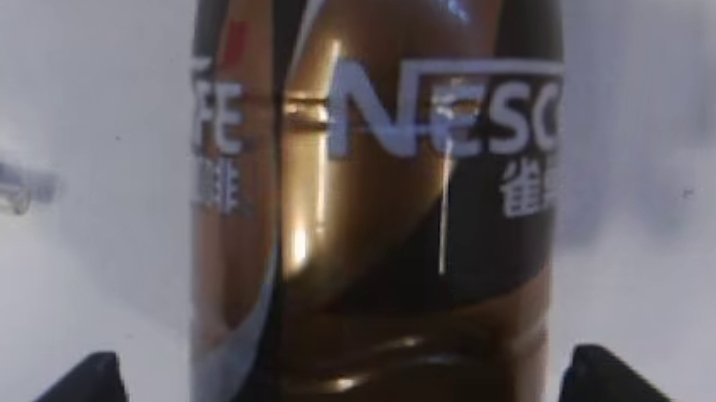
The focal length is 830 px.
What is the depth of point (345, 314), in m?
0.111
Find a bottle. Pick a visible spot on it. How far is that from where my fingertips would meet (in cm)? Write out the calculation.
Where the fingertips would meet: pixel (337, 372), depth ≈ 12.1 cm
Bottle: pixel (379, 72), depth ≈ 10.7 cm
Forward = object depth − fingertip depth = 10.7 − 12.1 = -1.4 cm
Right of the fingertips ≈ 0.5 cm
Down from the fingertips ≈ -4.1 cm
Distance = √(forward² + right² + down²) = √((-1.4)² + 0.5² + (-4.1)²) = 4.4 cm
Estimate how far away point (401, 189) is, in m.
0.108
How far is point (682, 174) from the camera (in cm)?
16.5
